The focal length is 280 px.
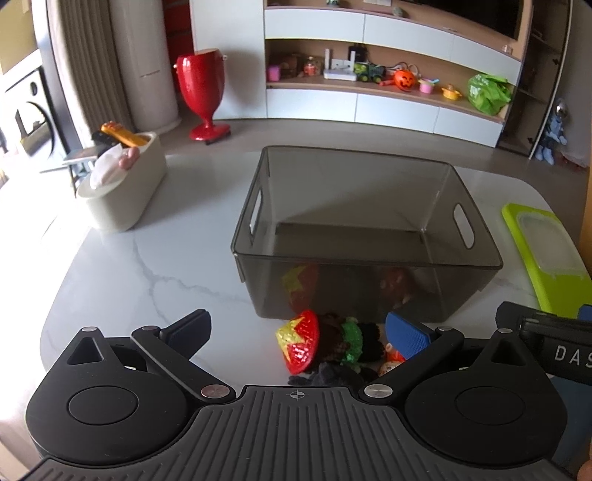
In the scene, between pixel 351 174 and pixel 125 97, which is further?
pixel 125 97

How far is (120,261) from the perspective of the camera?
0.50 meters

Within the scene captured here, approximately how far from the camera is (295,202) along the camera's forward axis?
53.7 centimetres

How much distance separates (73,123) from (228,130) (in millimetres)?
1052

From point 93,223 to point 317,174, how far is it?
50.4 centimetres

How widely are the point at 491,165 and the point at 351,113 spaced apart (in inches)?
45.64

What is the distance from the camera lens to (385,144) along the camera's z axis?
171.1 cm

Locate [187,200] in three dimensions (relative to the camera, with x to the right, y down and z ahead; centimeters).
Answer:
(-24.2, -11.2, 62.2)

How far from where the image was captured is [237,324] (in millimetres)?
422

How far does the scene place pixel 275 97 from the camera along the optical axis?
5.865ft

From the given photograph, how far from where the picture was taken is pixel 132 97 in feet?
4.95

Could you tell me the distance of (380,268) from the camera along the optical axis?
301 millimetres

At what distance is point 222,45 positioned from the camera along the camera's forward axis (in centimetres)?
145.2

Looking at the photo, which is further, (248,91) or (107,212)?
(248,91)

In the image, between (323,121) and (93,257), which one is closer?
(93,257)

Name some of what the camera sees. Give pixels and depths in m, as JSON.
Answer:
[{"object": "marble worktop", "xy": [155, 266], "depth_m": 0.495}, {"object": "smoky plastic bin", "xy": [366, 237], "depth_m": 0.544}]

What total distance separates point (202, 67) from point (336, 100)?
0.97 m

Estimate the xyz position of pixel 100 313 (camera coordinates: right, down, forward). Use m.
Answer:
(-0.354, 0.123, 0.422)
